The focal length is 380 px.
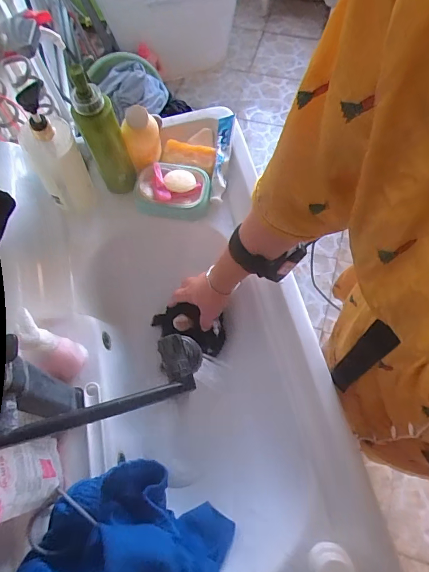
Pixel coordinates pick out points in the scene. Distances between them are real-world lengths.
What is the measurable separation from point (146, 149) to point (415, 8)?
0.57m

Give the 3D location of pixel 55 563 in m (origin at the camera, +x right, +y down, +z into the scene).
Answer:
(-0.191, 0.333, 0.458)

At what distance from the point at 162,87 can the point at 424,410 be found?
57.05 inches

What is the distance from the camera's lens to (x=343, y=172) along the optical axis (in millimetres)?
307

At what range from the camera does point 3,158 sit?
74.9 centimetres

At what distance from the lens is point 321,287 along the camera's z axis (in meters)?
1.50

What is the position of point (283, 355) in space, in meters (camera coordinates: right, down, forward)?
(0.128, 0.127, 0.701)

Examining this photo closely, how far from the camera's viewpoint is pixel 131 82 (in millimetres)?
1313

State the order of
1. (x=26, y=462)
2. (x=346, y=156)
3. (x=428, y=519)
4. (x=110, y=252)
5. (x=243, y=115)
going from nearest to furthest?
(x=346, y=156) → (x=26, y=462) → (x=110, y=252) → (x=428, y=519) → (x=243, y=115)

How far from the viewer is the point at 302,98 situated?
12.39 inches

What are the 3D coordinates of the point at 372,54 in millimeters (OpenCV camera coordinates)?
(90, -132, 218)

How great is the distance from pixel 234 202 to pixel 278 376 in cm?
33.7

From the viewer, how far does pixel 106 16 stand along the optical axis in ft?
5.37

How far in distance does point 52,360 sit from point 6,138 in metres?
0.53

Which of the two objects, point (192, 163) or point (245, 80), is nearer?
point (192, 163)

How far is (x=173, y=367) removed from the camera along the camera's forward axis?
0.41m

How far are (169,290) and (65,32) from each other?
53.95 inches

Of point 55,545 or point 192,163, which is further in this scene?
point 192,163

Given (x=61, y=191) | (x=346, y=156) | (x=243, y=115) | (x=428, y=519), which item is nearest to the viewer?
(x=346, y=156)

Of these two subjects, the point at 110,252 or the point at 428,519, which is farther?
the point at 428,519

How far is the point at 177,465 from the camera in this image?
66.3 cm

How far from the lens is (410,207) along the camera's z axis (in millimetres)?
253

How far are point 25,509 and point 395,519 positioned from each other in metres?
1.19
